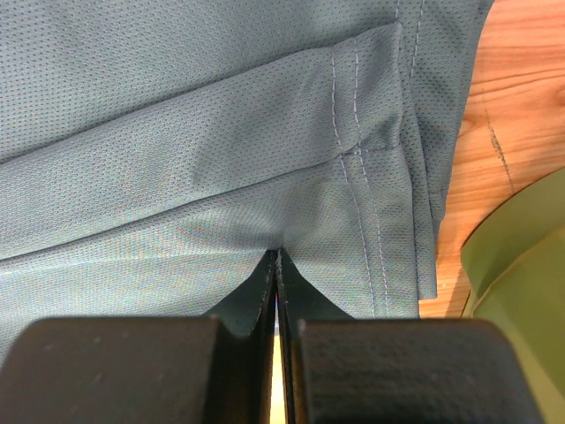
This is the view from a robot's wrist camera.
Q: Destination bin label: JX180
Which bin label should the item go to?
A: JX180
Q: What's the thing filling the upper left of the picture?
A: folded grey mesh fabric
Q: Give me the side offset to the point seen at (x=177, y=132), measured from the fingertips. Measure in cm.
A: left by 3.3 cm
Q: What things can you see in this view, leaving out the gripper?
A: grey fabric, olive-green object, wooden surface
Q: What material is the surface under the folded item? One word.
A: wood
